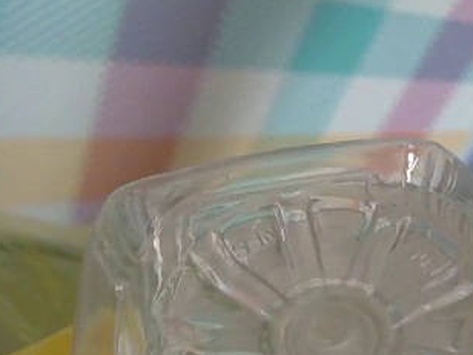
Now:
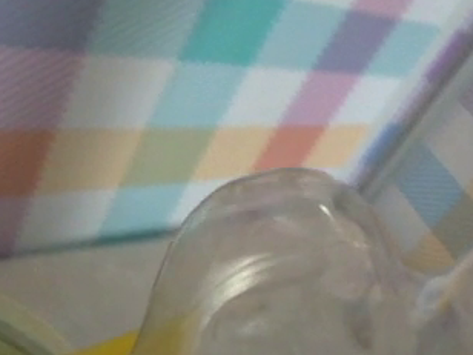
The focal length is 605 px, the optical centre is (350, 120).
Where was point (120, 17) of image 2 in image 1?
[236, 33]
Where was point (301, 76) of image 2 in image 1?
[401, 84]
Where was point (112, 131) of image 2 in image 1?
[229, 138]
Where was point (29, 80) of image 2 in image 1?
[160, 92]
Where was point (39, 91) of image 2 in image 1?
[167, 102]
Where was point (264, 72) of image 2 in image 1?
[366, 82]
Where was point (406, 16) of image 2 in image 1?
out of view
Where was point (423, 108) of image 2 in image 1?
out of view
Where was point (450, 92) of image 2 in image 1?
out of view
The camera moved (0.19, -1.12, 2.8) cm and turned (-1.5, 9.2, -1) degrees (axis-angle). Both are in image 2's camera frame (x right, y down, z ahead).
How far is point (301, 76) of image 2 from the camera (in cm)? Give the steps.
In image 1: (401, 84)
Lens distortion: small
Without the rotation = (401, 84) rotated by (1.5, -9.2, 1) degrees = (304, 68)
Parallax in y = 68 − 76 = -8 px, too small to triangulate
Depth by eye ≈ 69.3 cm
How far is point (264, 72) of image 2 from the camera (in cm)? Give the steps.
In image 1: (366, 82)
Lens distortion: small
Without the rotation = (366, 82) rotated by (1.5, -9.2, 1) degrees = (269, 65)
Parallax in y = 65 − 72 = -7 px, too small to triangulate
Depth by eye ≈ 65.2 cm
